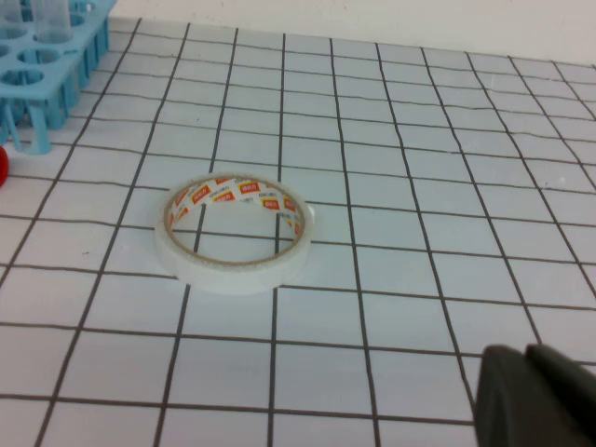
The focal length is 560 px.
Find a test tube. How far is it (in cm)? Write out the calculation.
Pixel: (50, 32)
Edge pixels: (34, 22), (68, 19)
Apparent span = √((68 - 34)² + (22 - 19)²) = 34 px
Actual span ≈ 2.7 cm
Distance from the camera = focal length · actual span / apparent span = 560 · 2.7 / 34 = 44.5 cm
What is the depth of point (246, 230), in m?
0.412
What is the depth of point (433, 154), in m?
0.535
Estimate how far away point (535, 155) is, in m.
0.561
